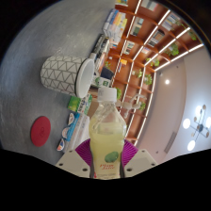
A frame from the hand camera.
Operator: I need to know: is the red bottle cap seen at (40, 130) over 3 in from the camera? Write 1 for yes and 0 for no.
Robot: 1
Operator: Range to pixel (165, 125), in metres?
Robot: 1.581 m
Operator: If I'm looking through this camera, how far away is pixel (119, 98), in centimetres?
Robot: 244.3 cm
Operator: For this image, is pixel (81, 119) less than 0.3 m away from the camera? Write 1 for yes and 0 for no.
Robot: 0
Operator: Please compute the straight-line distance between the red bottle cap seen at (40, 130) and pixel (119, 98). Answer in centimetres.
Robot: 238.4 cm
